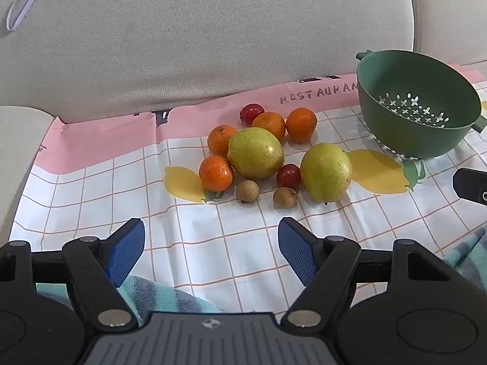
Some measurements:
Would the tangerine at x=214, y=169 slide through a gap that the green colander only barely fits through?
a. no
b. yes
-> b
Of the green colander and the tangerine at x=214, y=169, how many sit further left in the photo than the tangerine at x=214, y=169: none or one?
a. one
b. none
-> b
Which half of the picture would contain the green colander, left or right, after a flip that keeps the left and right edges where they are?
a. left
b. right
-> b
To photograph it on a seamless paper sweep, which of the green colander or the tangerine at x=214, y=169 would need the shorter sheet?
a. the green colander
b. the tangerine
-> b
